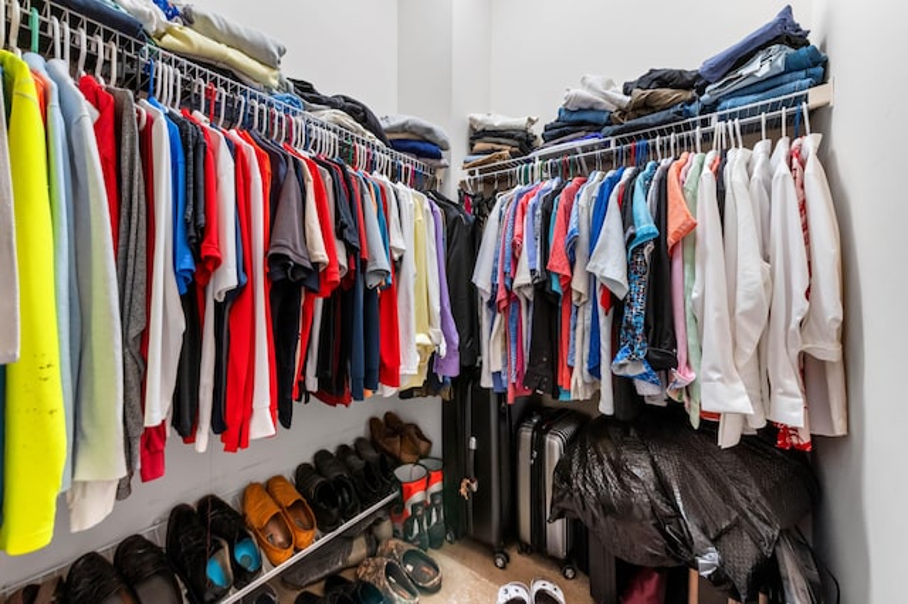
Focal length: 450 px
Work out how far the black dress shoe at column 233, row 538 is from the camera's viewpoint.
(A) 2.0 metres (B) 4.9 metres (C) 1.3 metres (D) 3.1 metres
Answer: C
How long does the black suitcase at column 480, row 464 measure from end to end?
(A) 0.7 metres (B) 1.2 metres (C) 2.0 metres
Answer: A
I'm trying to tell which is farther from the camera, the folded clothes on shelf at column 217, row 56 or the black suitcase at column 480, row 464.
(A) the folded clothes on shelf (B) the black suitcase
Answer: B
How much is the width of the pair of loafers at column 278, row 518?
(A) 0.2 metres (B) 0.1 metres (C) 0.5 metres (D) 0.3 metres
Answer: A
